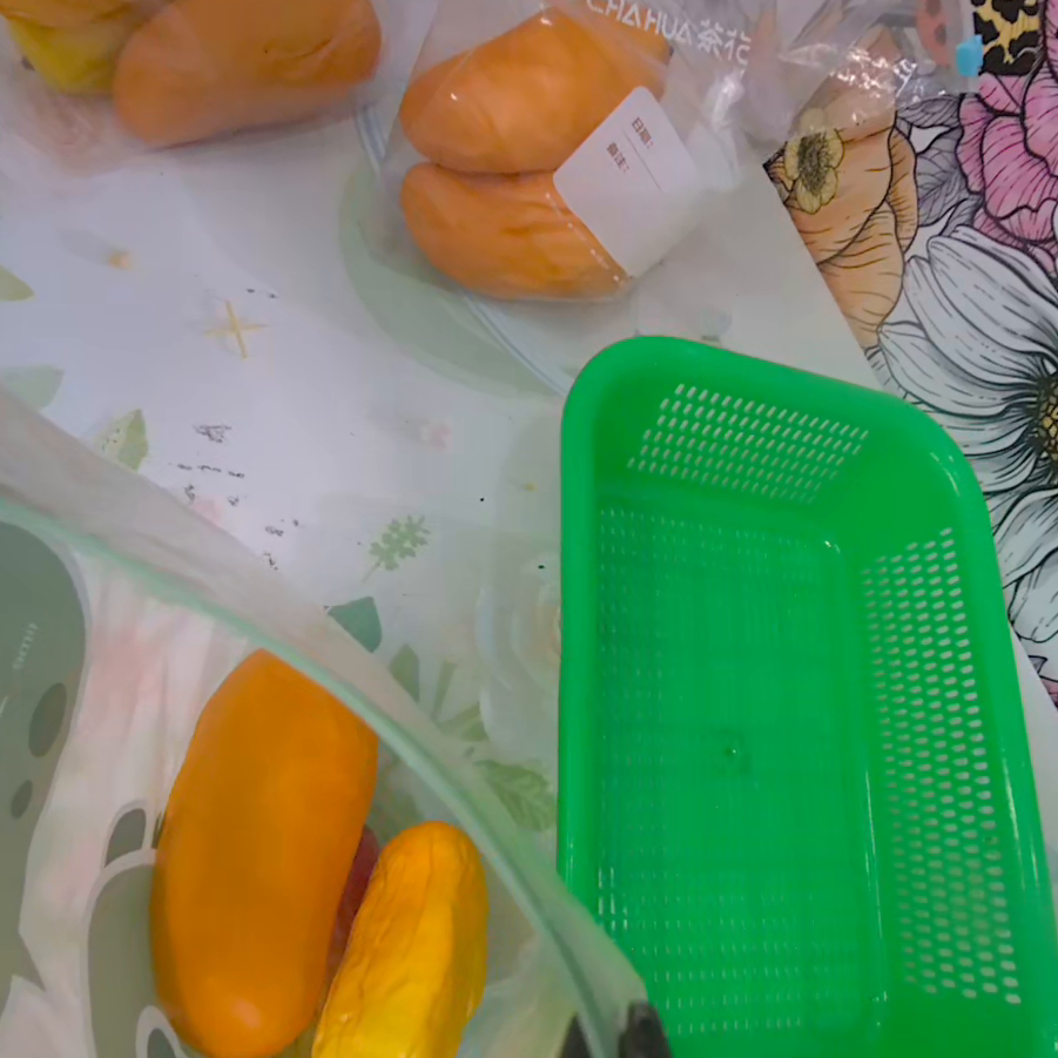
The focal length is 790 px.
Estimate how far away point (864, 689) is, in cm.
50.0
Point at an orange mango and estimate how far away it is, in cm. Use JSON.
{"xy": [247, 854], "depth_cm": 28.2}
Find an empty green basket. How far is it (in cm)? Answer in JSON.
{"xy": [799, 766], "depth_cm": 47.3}
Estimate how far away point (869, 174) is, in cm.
55.4
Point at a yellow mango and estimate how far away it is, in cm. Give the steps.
Position in the image: (399, 977)
Edges: (333, 983), (464, 1029)
Size in the image = sqrt((464 - 333)^2 + (1029 - 983)^2) = 139 px
Actual size ≈ 4.7 cm
Distance from the camera = focal length * actual size / size in the image = 790 * 4.7 / 139 = 26.7 cm
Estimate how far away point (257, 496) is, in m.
0.401
